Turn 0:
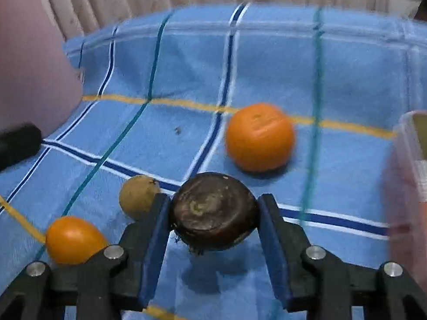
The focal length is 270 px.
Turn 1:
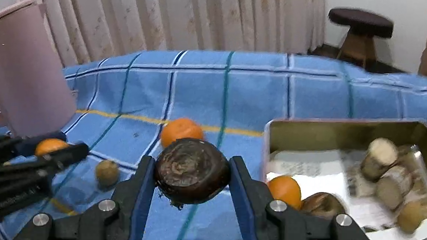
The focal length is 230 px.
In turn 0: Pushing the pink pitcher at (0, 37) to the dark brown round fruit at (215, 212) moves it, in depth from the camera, closer
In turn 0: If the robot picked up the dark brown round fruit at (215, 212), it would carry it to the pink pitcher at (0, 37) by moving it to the left in the frame.
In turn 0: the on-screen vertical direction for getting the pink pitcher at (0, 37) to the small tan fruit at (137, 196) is down
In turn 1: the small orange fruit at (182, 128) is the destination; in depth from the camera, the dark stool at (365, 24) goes closer
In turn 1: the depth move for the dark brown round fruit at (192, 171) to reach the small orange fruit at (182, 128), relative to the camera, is farther
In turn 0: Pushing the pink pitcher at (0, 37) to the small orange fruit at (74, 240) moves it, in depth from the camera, closer
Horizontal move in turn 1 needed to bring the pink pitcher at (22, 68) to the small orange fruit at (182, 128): right.
